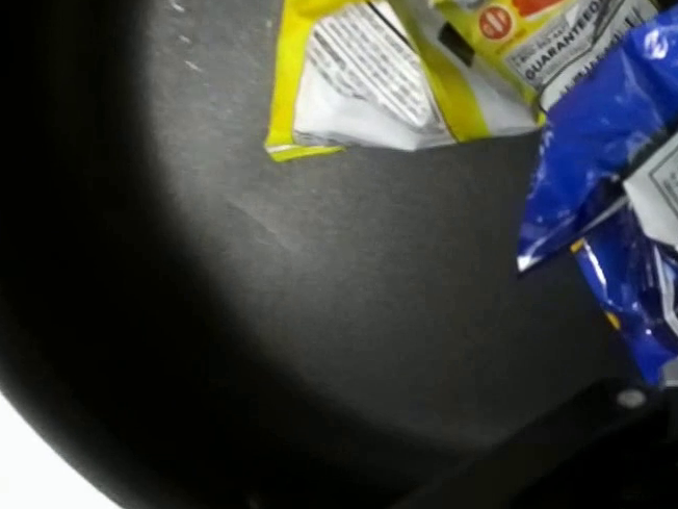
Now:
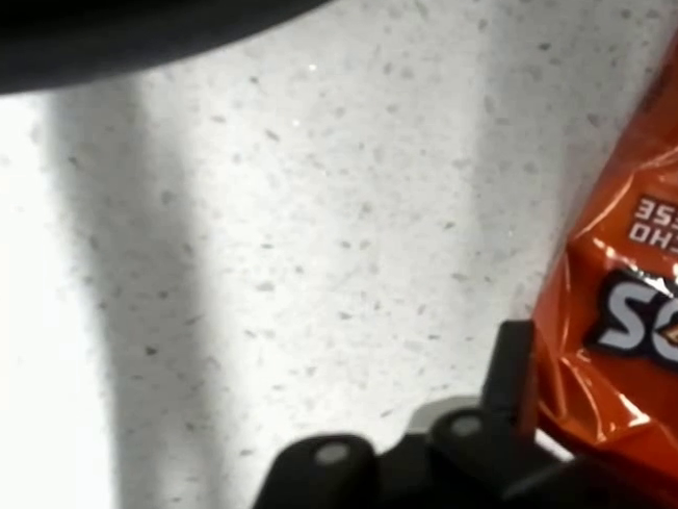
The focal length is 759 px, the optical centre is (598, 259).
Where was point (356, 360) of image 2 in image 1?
out of view
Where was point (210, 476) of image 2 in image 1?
out of view
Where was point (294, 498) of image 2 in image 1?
on the gripper
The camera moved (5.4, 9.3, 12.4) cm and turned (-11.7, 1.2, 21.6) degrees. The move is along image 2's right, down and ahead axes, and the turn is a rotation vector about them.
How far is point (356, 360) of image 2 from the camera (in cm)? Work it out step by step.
Same point in image 1: out of view, so can't triangulate
Depth ≈ 19.7 cm
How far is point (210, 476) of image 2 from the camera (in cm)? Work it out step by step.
Same point in image 1: out of view, so can't triangulate
Depth ≈ 20.0 cm
